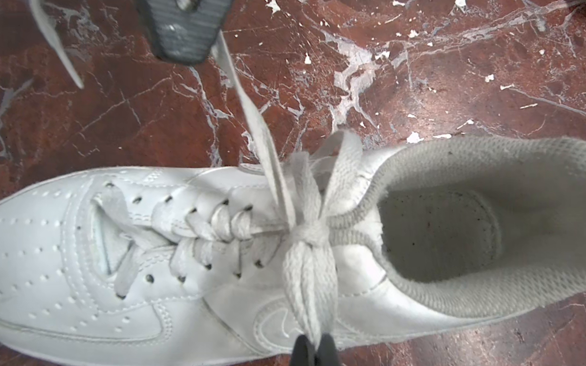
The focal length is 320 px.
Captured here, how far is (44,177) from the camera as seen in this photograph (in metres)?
0.209

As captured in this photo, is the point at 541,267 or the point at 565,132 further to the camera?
the point at 565,132

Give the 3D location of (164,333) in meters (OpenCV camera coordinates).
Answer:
(-0.055, 0.061, 0.144)

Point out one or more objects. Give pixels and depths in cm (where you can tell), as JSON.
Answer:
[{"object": "sneaker", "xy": [38, 271], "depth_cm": 13.9}, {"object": "laces", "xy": [308, 233]}]

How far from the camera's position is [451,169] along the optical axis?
0.430 feet

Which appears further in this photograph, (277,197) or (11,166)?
(11,166)

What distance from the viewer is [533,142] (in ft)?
0.384

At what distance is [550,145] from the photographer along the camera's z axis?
0.367 feet

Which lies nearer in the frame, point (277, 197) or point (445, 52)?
point (277, 197)

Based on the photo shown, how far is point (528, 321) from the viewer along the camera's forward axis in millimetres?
197

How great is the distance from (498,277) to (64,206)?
18.0 centimetres

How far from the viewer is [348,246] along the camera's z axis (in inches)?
3.93

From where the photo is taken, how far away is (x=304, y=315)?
8.9cm

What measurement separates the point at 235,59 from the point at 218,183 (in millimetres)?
128

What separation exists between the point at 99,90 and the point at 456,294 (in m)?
0.240

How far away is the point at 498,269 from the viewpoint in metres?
0.125

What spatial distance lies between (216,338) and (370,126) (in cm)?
15.7

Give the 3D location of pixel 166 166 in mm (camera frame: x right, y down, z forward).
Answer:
(-81, -11, 213)
